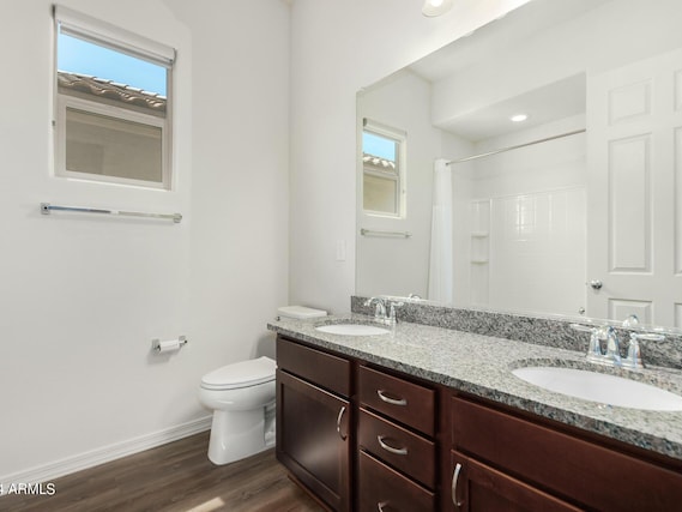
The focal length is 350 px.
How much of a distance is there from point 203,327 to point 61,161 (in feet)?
3.97

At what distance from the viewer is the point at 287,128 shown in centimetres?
275

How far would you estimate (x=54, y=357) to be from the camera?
1853 mm

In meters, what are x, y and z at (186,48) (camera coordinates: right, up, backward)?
(-0.98, 1.32, -2.26)

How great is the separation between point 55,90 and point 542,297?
2.55m

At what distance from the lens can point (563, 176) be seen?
1.21m

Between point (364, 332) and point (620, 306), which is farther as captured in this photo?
point (364, 332)

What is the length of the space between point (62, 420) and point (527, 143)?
8.45 feet

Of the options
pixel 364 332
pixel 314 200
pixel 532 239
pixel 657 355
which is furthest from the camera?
pixel 314 200

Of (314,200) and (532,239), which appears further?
(314,200)

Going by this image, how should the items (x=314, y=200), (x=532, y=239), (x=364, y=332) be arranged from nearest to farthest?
(x=532, y=239) < (x=364, y=332) < (x=314, y=200)

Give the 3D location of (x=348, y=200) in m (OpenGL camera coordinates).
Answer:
(0.05, 0.35, -2.20)

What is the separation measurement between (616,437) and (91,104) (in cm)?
265

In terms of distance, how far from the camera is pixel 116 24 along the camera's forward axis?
202 centimetres

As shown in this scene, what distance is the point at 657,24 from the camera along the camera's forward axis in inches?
39.6

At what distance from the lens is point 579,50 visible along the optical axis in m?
1.16

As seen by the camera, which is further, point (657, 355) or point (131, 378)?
point (131, 378)

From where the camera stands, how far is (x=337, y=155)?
89.5 inches

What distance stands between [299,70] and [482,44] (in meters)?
1.57

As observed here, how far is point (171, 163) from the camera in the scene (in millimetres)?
2244

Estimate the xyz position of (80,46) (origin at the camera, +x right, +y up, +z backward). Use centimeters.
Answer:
(-143, 116, -198)

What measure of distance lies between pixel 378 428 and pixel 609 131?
1.24 m

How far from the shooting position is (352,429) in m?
1.27
